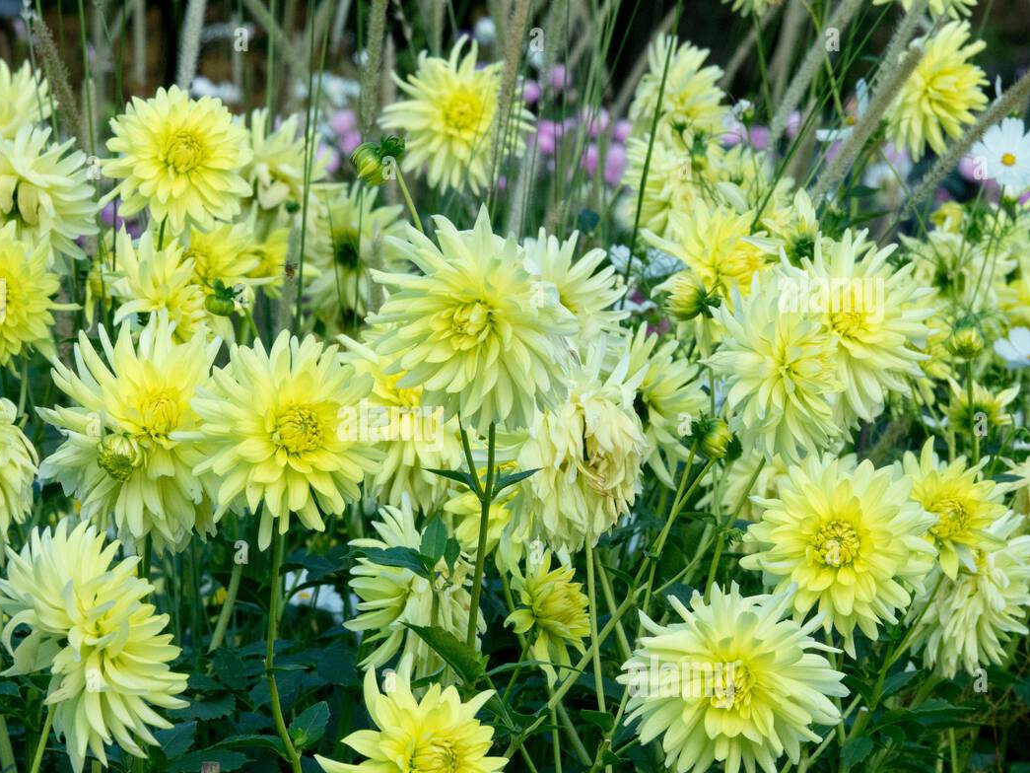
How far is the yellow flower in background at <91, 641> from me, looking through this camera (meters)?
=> about 2.21 m
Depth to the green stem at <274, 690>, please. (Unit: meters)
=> about 2.42 m
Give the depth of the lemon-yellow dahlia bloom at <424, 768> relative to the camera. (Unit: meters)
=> about 2.32 m
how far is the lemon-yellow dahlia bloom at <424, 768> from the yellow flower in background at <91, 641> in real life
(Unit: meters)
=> about 0.38 m
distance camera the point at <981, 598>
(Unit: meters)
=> about 2.76 m
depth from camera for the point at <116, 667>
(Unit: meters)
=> about 2.25 m
